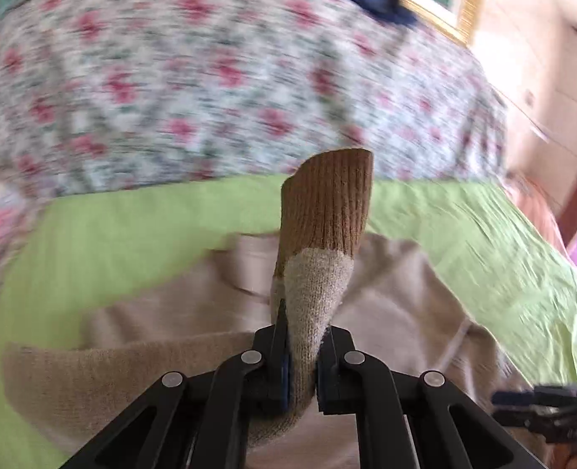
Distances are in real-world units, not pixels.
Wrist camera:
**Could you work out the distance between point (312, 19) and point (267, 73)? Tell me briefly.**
They're about 11 centimetres apart.

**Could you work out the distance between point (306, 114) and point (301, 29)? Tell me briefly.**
They're about 14 centimetres apart.

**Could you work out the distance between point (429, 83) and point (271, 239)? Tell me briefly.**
They're about 48 centimetres apart.

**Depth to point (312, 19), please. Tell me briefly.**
Roughly 28 centimetres.

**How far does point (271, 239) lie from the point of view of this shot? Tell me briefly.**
Close to 33 centimetres.

